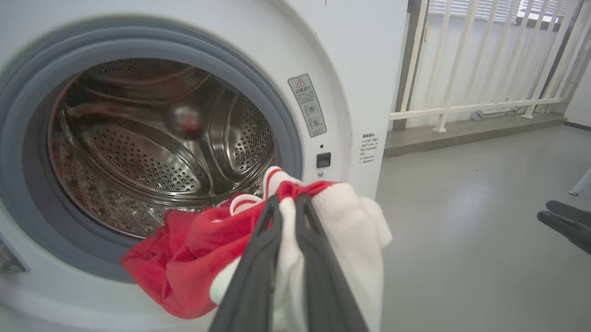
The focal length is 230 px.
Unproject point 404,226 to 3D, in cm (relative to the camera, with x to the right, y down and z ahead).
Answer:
(40.4, 24.1, 81.0)

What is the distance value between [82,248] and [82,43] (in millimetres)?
235

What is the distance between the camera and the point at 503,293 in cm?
56.8

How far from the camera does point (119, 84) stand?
0.471m

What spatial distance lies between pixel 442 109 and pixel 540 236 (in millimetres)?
868

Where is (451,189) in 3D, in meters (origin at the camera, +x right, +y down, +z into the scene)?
(0.704, 0.130, 0.982)

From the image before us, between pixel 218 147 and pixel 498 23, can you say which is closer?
pixel 218 147

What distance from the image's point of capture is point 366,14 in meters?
0.235

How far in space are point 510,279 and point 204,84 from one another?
0.966 meters

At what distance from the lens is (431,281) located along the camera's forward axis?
0.617 meters

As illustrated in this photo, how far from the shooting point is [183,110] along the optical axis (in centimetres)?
52.4

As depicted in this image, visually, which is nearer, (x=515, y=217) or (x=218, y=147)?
(x=218, y=147)

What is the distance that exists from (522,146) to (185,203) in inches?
73.06

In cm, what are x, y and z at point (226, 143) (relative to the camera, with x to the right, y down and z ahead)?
(-17.4, -4.3, 59.4)

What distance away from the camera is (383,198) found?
37.19 inches

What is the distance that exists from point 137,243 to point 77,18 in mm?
314

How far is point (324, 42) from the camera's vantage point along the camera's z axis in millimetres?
233

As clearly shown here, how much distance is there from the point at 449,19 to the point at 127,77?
1530 mm

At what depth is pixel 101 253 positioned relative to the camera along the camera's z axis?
0.934 ft

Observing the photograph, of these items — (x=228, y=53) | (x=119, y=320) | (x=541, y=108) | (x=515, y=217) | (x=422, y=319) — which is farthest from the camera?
(x=541, y=108)

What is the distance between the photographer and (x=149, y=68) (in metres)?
0.463

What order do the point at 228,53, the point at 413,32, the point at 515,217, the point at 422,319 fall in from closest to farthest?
the point at 228,53 → the point at 422,319 → the point at 515,217 → the point at 413,32

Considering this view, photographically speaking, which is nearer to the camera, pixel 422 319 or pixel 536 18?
pixel 422 319
